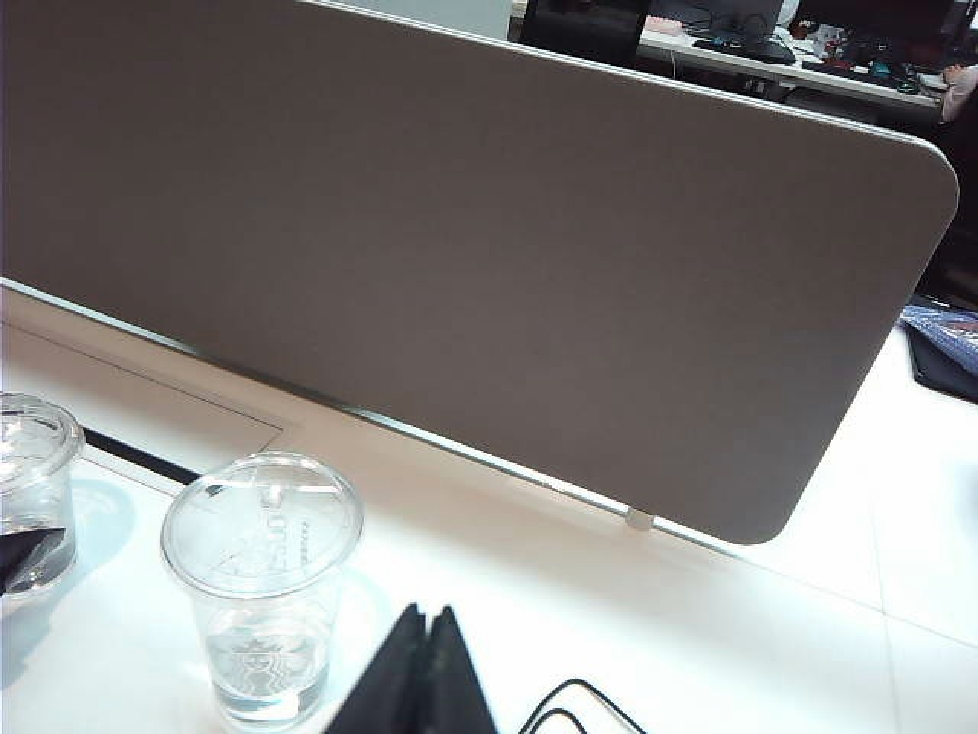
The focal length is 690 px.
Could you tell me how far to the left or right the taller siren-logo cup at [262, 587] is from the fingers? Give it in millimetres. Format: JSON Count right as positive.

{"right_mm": -102}

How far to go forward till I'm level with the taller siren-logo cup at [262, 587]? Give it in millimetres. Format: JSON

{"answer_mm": 154}

